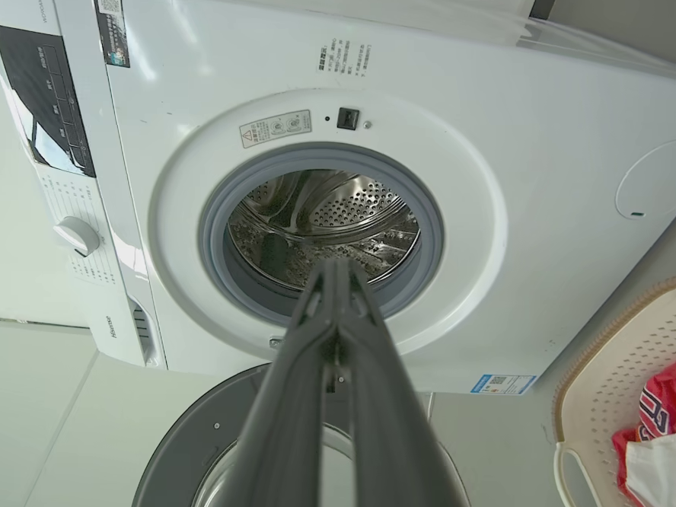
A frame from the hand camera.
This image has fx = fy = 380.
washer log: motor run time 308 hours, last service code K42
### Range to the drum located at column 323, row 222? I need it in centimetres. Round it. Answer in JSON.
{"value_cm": 95}

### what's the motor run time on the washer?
308 hours

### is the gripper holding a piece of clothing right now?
No, it's empty.

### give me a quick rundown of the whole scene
A white front-loading washing machine appears sideways in the view with its round door open and the metal drum visible. A grey gripper reaches up from the bottom of the frame toward the opening. A light-coloured basket with red and white fabric in it sits at the right edge.

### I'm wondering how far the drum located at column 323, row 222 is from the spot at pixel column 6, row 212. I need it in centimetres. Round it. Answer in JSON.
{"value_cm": 93}

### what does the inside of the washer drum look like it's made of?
It looks like shiny perforated metal, probably stainless steel.

